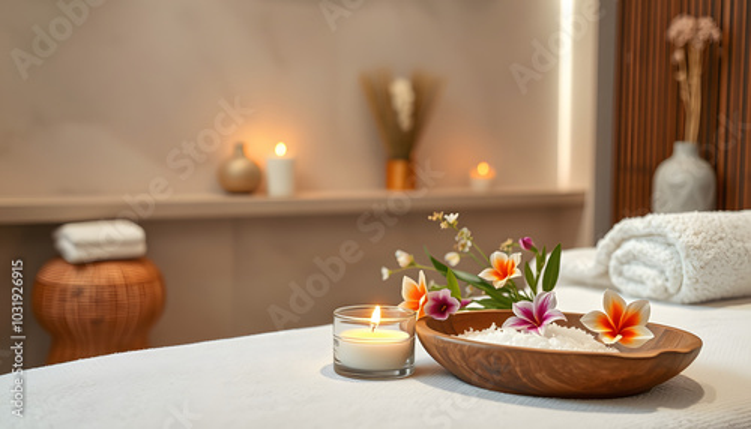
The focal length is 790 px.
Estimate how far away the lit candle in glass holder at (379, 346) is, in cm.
92.3
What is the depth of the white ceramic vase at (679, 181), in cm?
276.7
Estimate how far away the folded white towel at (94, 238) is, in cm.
209.4
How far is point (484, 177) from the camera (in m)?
2.951
